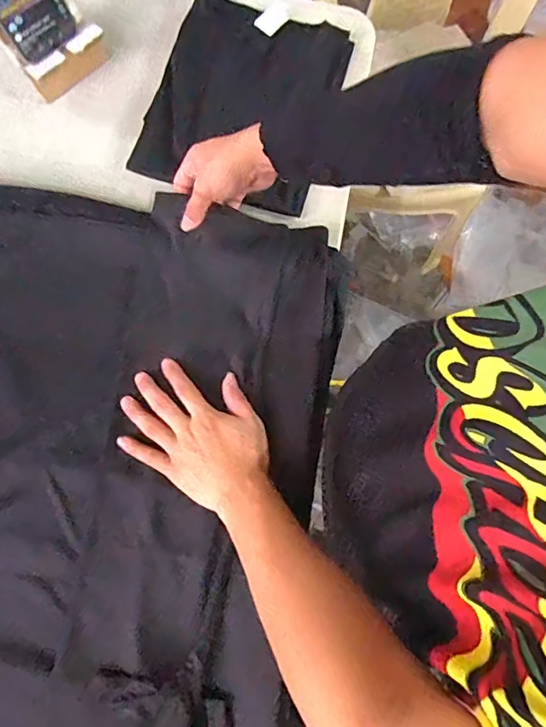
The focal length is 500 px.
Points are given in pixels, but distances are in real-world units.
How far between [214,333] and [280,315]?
76 millimetres

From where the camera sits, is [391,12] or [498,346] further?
[391,12]

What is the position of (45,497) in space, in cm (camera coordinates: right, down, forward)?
(-24.0, 13.9, 52.9)

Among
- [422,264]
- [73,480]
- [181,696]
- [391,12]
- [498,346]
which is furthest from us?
[422,264]

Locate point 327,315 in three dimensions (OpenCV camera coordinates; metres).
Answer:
(0.062, -0.056, 0.563)

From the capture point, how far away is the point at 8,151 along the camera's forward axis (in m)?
0.617

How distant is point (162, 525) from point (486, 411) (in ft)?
1.200

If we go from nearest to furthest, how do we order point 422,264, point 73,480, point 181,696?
point 181,696
point 73,480
point 422,264

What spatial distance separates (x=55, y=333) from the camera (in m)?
0.542

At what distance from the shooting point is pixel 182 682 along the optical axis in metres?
0.487

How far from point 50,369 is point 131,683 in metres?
0.319

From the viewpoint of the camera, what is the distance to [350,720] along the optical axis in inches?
11.49

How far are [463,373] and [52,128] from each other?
59.1 cm

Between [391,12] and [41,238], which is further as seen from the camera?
[391,12]

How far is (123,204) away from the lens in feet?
2.002

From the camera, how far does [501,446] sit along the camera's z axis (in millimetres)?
262

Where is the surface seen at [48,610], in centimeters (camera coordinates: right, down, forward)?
(-22.5, 24.5, 50.9)

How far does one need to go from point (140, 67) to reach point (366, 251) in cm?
92.2

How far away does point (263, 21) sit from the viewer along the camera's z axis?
2.123ft

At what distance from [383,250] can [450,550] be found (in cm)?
122.2

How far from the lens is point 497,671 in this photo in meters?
0.236

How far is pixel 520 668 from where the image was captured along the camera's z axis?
0.222m

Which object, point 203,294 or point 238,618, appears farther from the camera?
point 203,294
